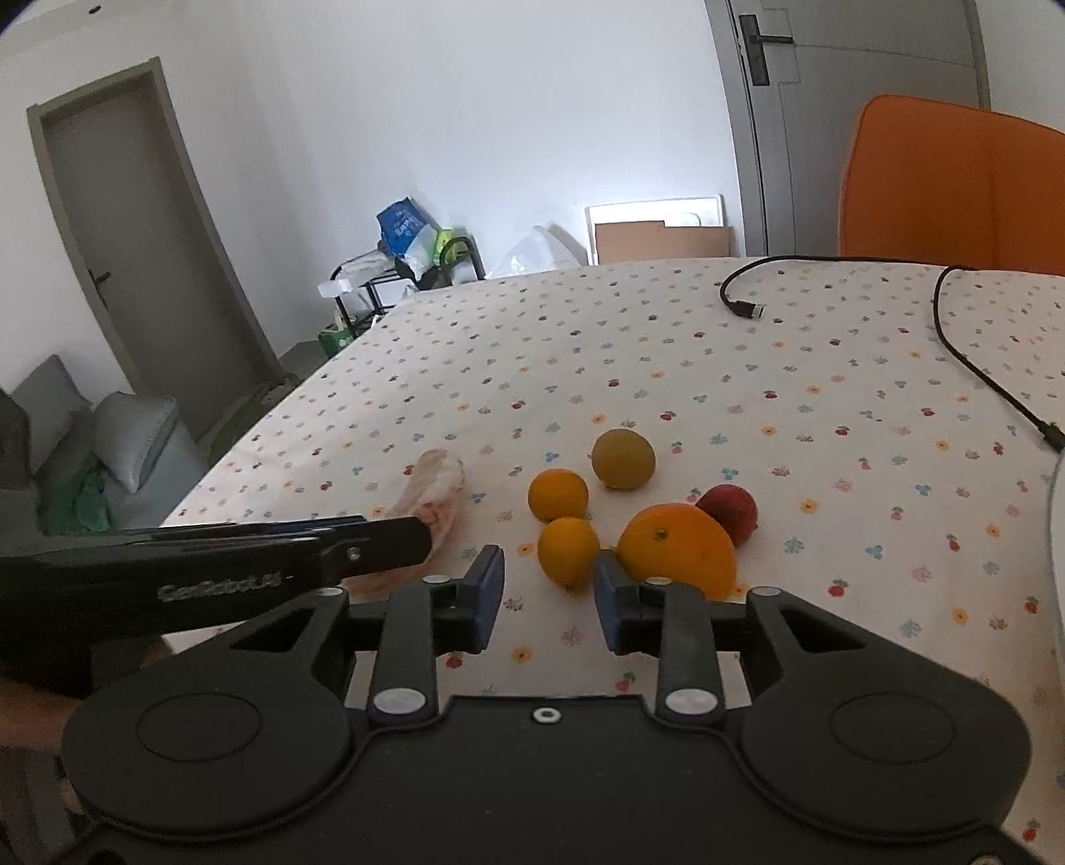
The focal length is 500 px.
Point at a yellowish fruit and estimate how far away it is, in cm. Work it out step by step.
Position in the image: (567, 545)
Edges: (558, 584), (575, 518)
Size in the image = √((575 − 558)² + (584 − 518)²) = 68 px
Actual size ≈ 2.4 cm
Distance = focal length × actual size / size in the image = 500 × 2.4 / 68 = 17.6 cm
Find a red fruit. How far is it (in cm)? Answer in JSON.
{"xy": [726, 503], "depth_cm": 16.7}
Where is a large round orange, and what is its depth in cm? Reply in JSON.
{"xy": [678, 541], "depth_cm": 14.4}
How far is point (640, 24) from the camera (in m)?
1.055
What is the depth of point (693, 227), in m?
1.373
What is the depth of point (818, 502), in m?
0.176
